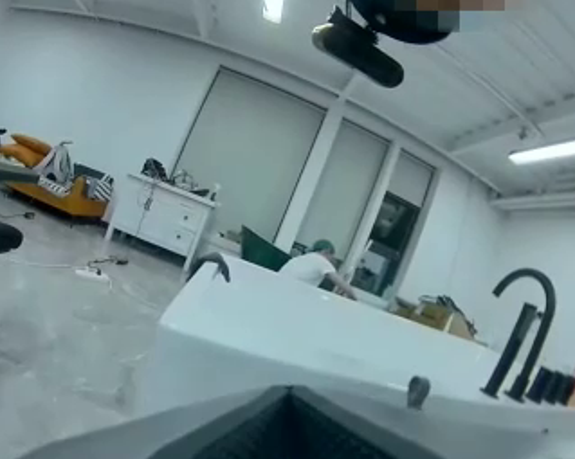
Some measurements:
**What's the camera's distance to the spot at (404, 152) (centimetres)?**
About 368.1 cm.

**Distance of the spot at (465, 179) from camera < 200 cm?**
No.

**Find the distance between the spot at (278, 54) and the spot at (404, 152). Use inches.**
About 84.3 in.

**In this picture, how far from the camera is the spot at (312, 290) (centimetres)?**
About 99.9 cm.

